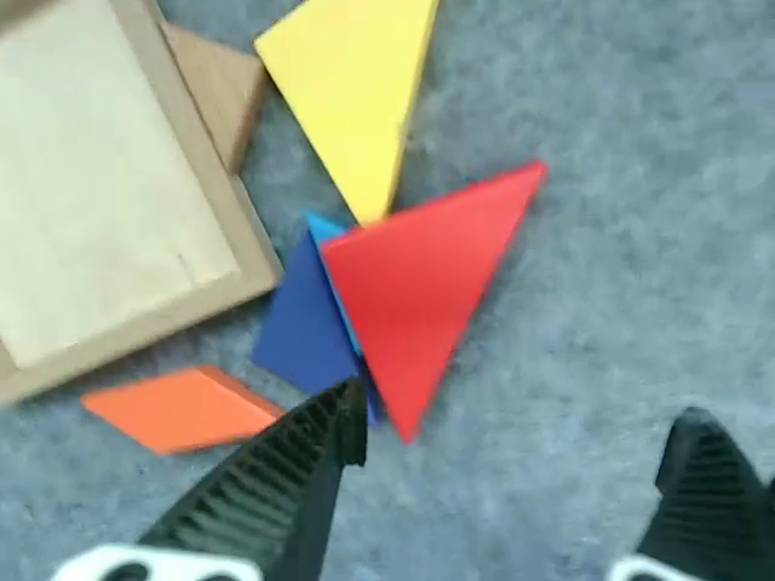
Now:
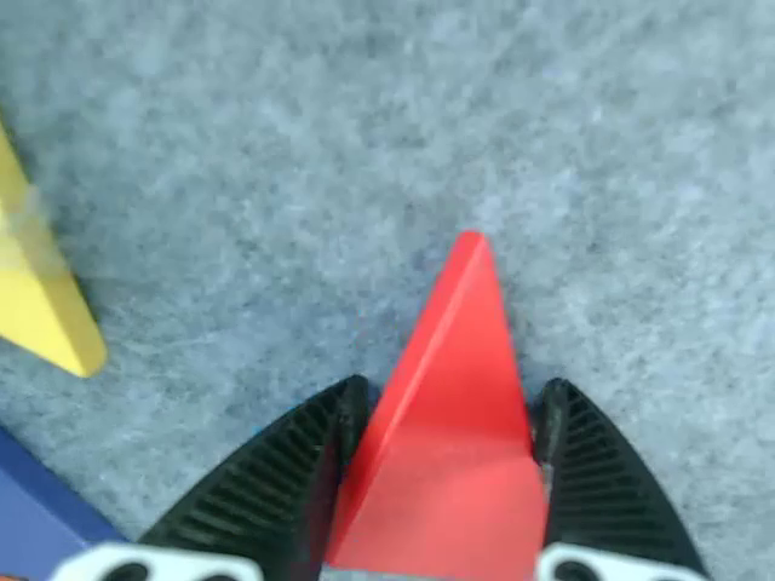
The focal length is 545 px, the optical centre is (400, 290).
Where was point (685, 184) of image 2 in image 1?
out of view
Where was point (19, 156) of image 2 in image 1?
[428, 82]
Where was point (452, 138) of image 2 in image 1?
[702, 115]
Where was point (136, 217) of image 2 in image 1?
[483, 133]
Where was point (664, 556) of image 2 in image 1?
on the gripper
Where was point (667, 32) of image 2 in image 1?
out of view
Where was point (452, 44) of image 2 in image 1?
[716, 58]
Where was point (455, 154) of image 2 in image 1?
[702, 126]
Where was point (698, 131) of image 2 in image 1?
out of view
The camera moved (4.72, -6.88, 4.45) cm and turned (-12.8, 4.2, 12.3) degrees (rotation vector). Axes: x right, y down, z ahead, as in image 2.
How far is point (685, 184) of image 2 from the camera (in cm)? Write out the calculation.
In image 1: out of view, so can't triangulate
Estimated depth ≈ 9.6 cm
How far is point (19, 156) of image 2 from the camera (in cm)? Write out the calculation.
In image 1: (428, 82)
Lens distortion: small
Corrected for the turn = (428, 82) rotated by (12.8, -4.2, -12.3) degrees = (324, -70)
Shift in x = 324 − 19 = 305 px
Pixels from centre = 324 − 400 = -76 px
Depth = (focal length × move right − pixels from centre × move ahead) ÷ shift = (545 × 4.72 − (-76) × 4.45) ÷ 305 = (2572.4 − (-338.2)) ÷ 305 = 2910.6 ÷ 305 = 9.5 cm
